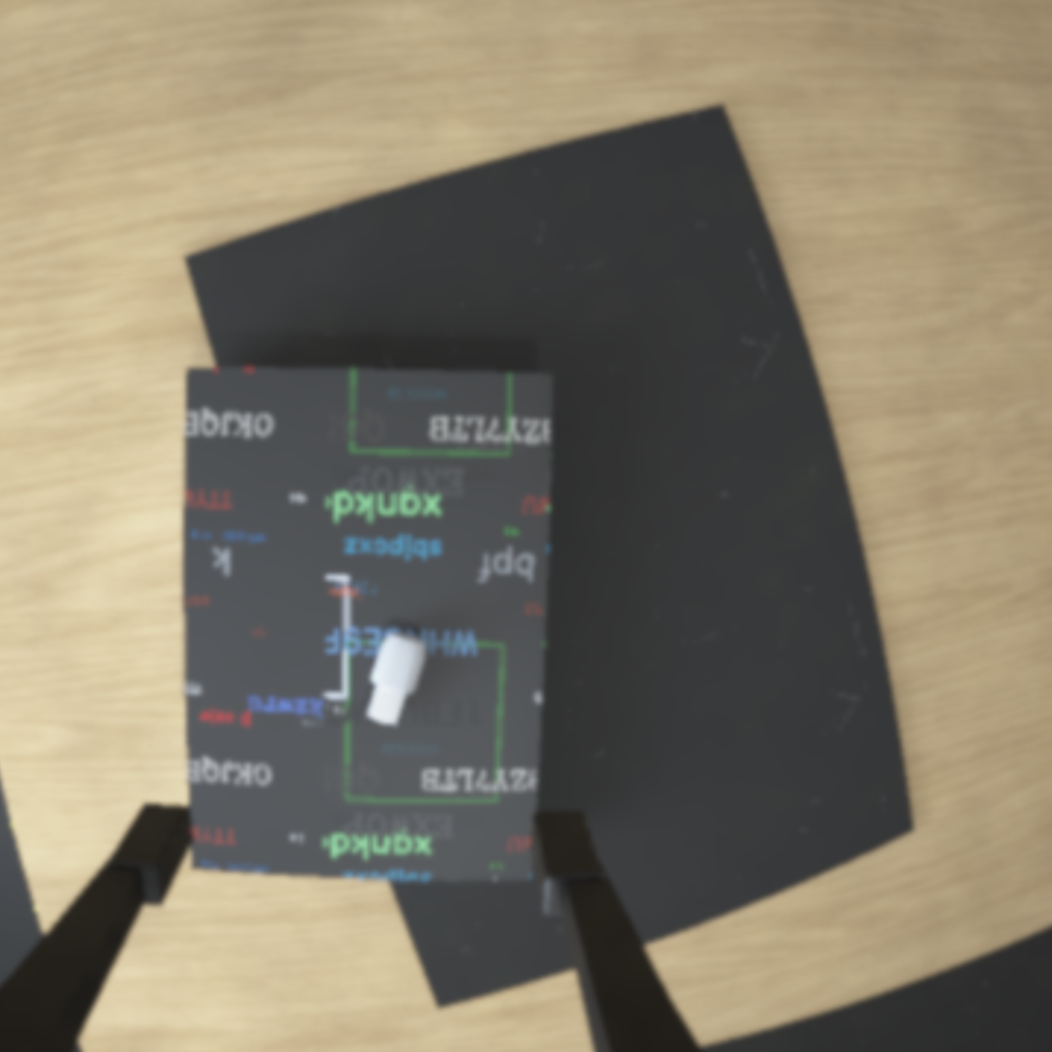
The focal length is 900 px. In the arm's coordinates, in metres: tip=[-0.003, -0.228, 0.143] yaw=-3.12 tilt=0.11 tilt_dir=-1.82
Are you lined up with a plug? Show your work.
Plug: pixel (395, 674)
Where the gripper would land: (385, 593)
Offset right in the image ≈ 0.004 m
Offset up in the image ≈ -0.031 m
Image right, in the arm's axes = (cos(yaw), sin(yaw)) = (cos(-3.12), sin(-3.12)) = (-1.000, -0.022)
Image up, in the arm's axes = (-sin(yaw), cos(yaw)) = (0.022, -1.000)
Move = offset right × image right + offset up × image up = 0.004 × (-1.000, -0.022) + (-0.031) × (0.022, -1.000) = (-0.005, 0.031) m
Goal = tip + move = (-0.003, -0.228) + (-0.005, 0.031) = (-0.008, -0.197) m
Distance to move = √((-0.005)² + 0.031²) = 0.031 m
Lined up (within 0.02 m)? 0.031 ≥ 0.02, so no
